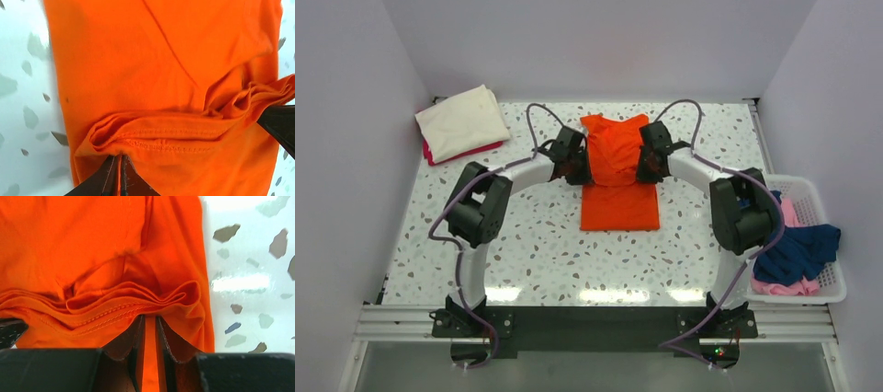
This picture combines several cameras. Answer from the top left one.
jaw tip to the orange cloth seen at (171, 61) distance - 7.6 cm
